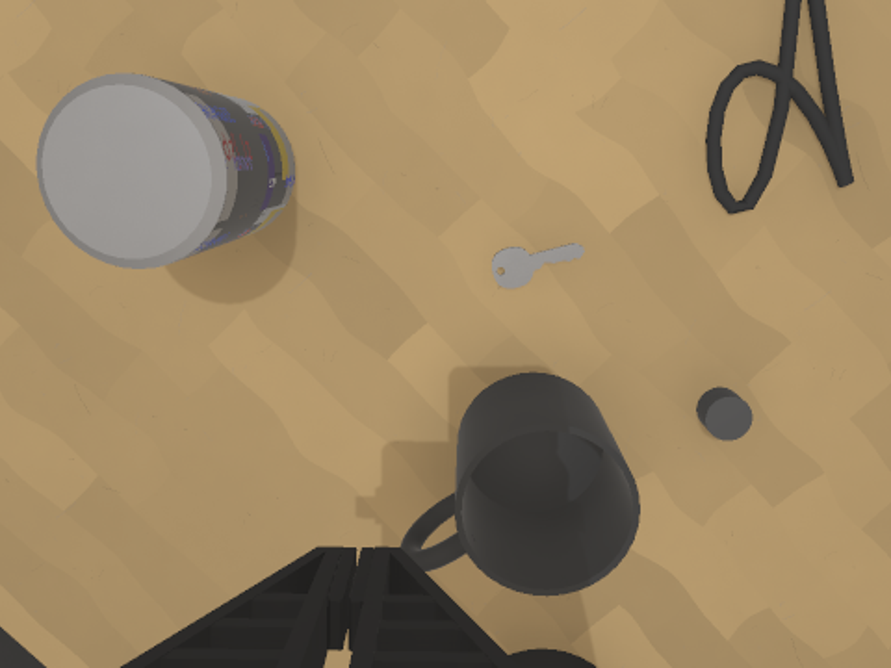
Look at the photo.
nearest to gripper (the can | the key): The can.
in-hand camera vertical offset from the tool axis to the point at x=99, y=32: Up: 16.5 cm.
Image vertical correction to aim the gripper at the point at x=2, y=36: Up.
